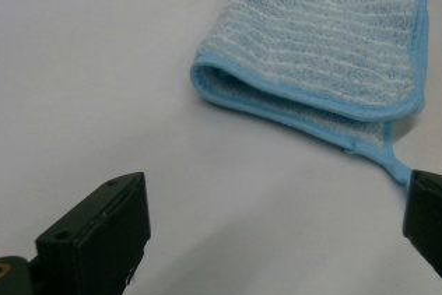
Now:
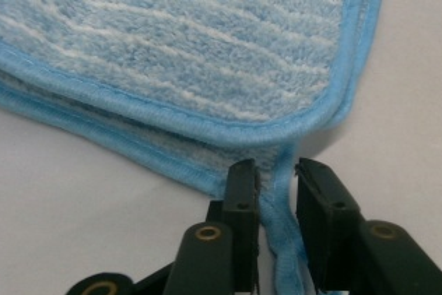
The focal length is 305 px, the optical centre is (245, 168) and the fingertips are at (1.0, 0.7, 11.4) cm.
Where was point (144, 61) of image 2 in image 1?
[310, 77]
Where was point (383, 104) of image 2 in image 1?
[440, 104]
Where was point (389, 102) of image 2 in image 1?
out of view
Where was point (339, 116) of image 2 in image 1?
[420, 107]
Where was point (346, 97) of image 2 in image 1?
[423, 96]
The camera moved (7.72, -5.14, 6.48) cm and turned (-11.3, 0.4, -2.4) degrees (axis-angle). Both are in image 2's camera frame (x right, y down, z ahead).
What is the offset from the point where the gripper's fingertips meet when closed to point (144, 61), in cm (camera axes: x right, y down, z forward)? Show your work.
Match in image 1: (310, 77)
Lens distortion: small
Corrected for the turn = (310, 77) rotated by (11.3, -0.4, 2.4) degrees = (318, 10)
Shift in x = 318 - 144 = 174 px
Pixels from centre = 318 - 245 = 73 px
Depth = (focal length * move right - pixels from centre * move ahead) / shift = (305 * 7.72 - 73 * 6.48) / 174 = (2354.6 - 473.04) / 174 = 1881.56 / 174 = 10.8 cm
Right of the camera = (x - centre x) * depth / focal length = (144 - 245) * 10.8 / 305 = -3.6 cm
Down from the camera = (y - centre y) * depth / focal length = (61 - 168) * 10.8 / 305 = -3.8 cm
From the fingertips = (right, down, depth) - fingertips = (-3.6, -3.8, 10.8) - (1.0, 0.7, 11.4) = (-4.6, -4.5, -0.6) cm
Would the fingertips close on that exact spot? no
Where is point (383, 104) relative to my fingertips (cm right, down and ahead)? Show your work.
Match in image 1: (440, 104)
Lens distortion: small
Corrected for the turn = (440, 104) rotated by (11.3, -0.4, 2.4) degrees = (453, 47)
Shift in x = 453 - 383 = 70 px
Pixels from centre = 453 - 245 = 208 px
Depth = (focal length * move right - pixels from centre * move ahead) / shift = (305 * 7.72 - 208 * 6.48) / 70 = (2354.6 - 1347.84) / 70 = 1006.76 / 70 = 14.4 cm
Right of the camera = (x - centre x) * depth / focal length = (383 - 245) * 14.4 / 305 = 6.5 cm
Down from the camera = (y - centre y) * depth / focal length = (104 - 168) * 14.4 / 305 = -3.0 cm
From the fingertips = (right, down, depth) - fingertips = (6.5, -3.0, 14.4) - (1.0, 0.7, 11.4) = (5.5, -3.7, 3.0) cm
Would the fingertips close on that exact spot? no
